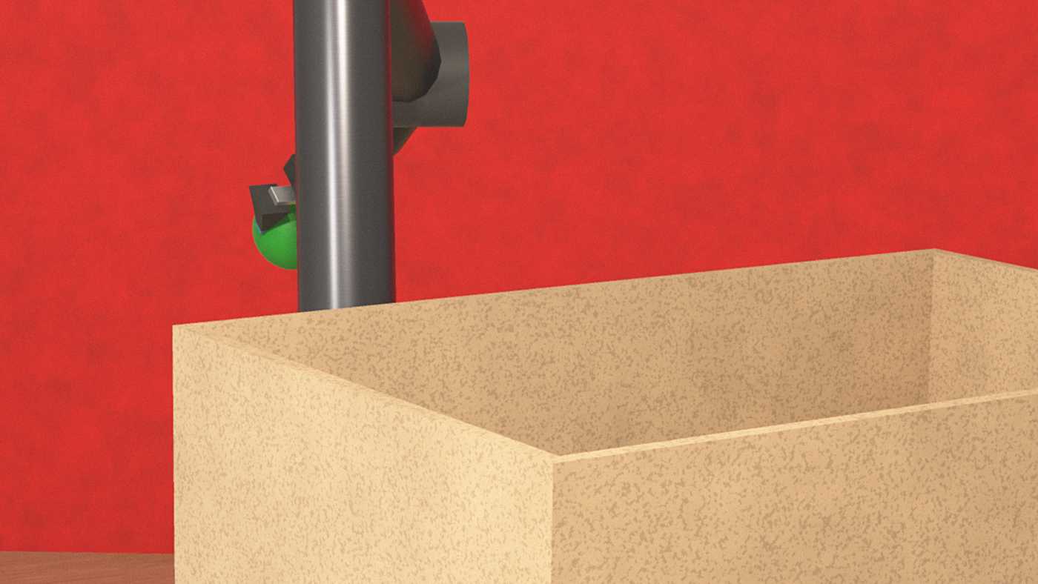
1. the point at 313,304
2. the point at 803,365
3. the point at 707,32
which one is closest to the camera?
the point at 313,304

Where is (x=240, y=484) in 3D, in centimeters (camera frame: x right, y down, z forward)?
(-15.9, 11.0, 155.1)

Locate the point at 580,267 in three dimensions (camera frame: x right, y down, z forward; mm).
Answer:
(108, -43, 4737)

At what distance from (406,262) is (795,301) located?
2.910 meters

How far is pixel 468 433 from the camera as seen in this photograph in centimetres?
134.0

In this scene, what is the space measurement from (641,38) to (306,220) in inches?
116.32

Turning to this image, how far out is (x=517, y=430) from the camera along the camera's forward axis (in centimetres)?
174.4

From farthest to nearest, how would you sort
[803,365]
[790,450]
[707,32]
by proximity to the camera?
[707,32]
[803,365]
[790,450]

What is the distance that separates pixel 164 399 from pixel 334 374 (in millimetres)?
3170

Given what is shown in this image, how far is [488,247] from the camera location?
186.35 inches

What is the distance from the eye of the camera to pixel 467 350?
1713mm

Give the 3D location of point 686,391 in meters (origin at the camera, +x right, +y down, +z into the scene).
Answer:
(0.112, 0.067, 1.816)

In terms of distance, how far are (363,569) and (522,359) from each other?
1.071 ft

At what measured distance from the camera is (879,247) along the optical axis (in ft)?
15.500

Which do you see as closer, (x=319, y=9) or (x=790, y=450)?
(x=790, y=450)

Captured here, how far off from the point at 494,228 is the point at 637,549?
342.2 centimetres

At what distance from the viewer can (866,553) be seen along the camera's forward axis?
139.8 centimetres

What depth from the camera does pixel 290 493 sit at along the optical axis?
4.926ft

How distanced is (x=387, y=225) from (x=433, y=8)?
2.933 m

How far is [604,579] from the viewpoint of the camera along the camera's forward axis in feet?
4.287

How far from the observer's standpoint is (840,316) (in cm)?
188.0

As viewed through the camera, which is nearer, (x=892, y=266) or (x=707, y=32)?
(x=892, y=266)
